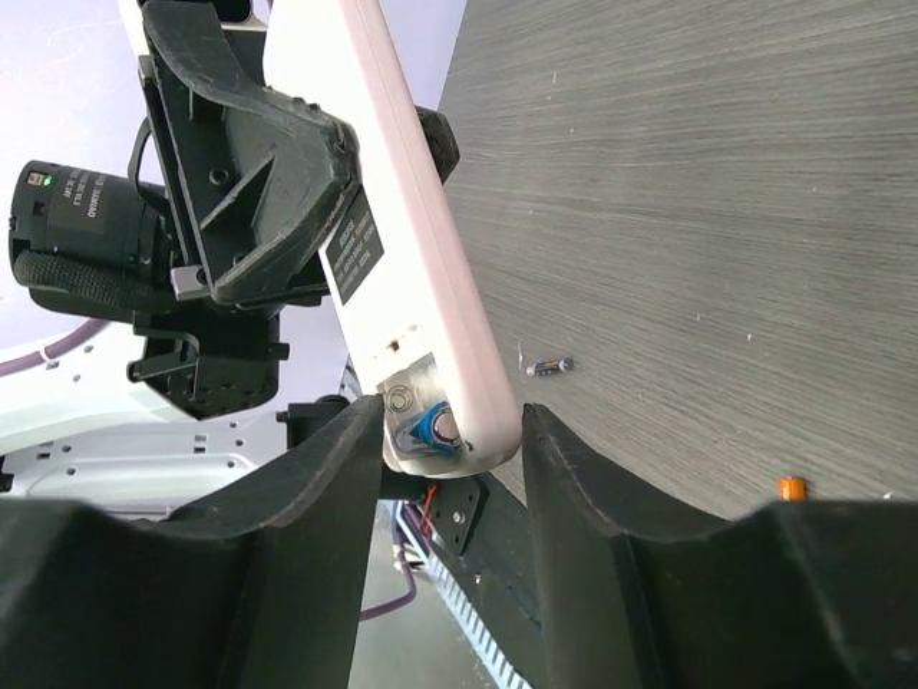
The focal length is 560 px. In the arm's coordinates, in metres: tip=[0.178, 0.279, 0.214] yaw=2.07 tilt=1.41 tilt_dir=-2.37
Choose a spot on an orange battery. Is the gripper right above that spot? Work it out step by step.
Orange battery: pixel (792, 487)
Spot straight below the gripper: (450, 411)
Error right in the image: about -0.021 m (as if seen from straight overhead; perspective puts the point's pixel right of the landing spot)
Error up in the image: about -0.005 m
Image right, in the arm's axes = (cos(yaw), sin(yaw)) = (cos(2.07), sin(2.07)) = (-0.479, 0.878)
Image up, in the arm's axes = (-sin(yaw), cos(yaw)) = (-0.878, -0.479)
Move = error right * image right + error up * image up = -0.021 * (-0.479, 0.878) + (-0.005) * (-0.878, -0.479) = (0.014, -0.016) m
Goal = tip + move = (0.178, 0.279) + (0.014, -0.016) = (0.192, 0.263) m
Distance to move = sqrt(0.014^2 + (-0.016)^2) = 0.021 m
Lined up (within 0.02 m)? 0.021 >= 0.02, so no
